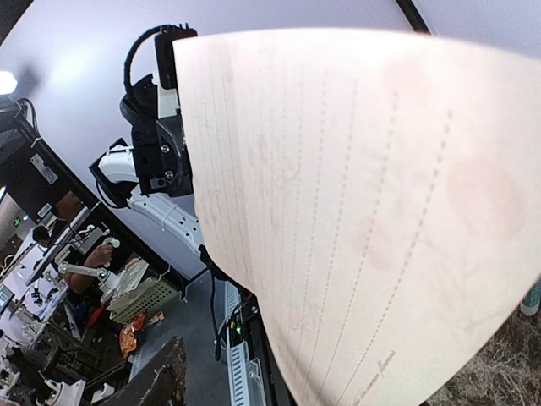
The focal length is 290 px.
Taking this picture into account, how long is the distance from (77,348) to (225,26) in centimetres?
356.7

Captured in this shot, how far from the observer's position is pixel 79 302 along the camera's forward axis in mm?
2599

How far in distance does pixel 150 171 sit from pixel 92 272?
1.241m

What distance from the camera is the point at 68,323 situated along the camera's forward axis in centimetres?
282.7

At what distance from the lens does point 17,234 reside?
3.852 m

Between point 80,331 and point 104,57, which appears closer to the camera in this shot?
point 104,57

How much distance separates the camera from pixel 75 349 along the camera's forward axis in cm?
259.1

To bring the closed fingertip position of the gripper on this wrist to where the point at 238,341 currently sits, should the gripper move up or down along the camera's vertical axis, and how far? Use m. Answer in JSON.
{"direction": "down", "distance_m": 0.210}

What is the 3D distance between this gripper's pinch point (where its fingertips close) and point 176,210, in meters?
0.502

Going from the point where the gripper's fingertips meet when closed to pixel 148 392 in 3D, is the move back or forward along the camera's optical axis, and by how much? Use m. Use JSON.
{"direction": "back", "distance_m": 0.034}

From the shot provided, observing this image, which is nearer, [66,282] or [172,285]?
[172,285]

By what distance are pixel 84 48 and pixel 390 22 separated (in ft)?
2.625

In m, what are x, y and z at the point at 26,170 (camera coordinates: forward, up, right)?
(0.692, 0.104, -0.735)

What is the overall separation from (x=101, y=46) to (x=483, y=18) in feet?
2.930

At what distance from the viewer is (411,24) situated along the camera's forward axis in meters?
0.630

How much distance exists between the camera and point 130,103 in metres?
0.281

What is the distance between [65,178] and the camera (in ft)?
2.157

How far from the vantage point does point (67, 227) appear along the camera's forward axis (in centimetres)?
77.9

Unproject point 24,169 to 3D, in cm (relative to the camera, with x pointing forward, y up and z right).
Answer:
(68.5, 10.6, -74.0)

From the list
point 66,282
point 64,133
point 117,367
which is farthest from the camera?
point 66,282

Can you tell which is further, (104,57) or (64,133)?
(64,133)

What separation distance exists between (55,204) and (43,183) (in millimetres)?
79

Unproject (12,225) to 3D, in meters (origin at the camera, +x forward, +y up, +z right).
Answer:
(3.844, -0.389, -4.492)

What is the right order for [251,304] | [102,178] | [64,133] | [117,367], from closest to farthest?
[102,178] < [251,304] < [64,133] < [117,367]

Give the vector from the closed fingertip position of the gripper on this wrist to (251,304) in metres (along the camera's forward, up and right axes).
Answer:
(0.469, -0.153, -0.023)

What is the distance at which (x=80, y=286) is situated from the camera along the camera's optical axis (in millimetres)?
1225

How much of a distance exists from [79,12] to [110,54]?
0.156 meters
